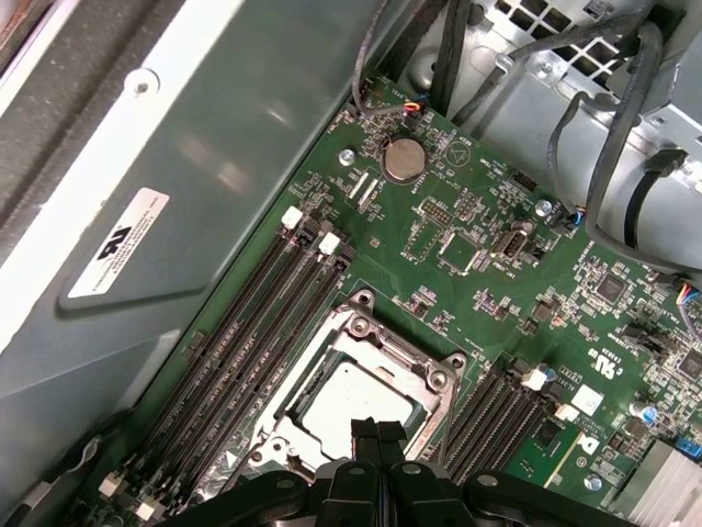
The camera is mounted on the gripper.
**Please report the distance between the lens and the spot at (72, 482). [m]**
0.200 m

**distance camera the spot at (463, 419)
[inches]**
8.4 in

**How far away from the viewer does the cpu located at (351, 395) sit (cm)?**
20.7 cm

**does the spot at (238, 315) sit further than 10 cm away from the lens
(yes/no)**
yes

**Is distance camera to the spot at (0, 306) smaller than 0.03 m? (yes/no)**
no

